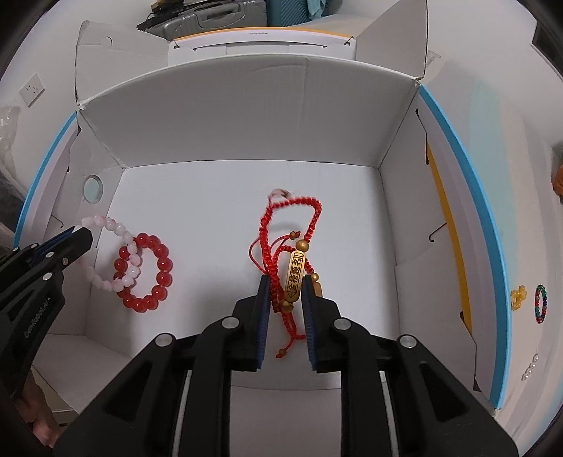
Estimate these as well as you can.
**Question:** Compare the depth of the box walls at <246, 116> and the gold tag at <295, 276>; which is closer to the camera?
**Answer:** gold tag

**Question:** depth from camera for the spot at pixel <414, 294>
(in millimetres) Digits only.
**Answer:** 145

**Question:** What is the depth value of the spot at pixel <250, 301> (millimetres)? Digits only.
**Answer:** 96

**Question:** What is the distance between the camera and the spot at pixel <198, 197> (millimetres)? Digits only.
**Answer:** 208

**Question:** How far away does the spot at pixel <325, 375> sit from the point where this was shot (millimetres)? Digits only.
**Answer:** 146

**Question:** Would you say the spot at pixel <346, 251> sits under 430 mm away from the camera? (yes/no)
**Answer:** Yes.

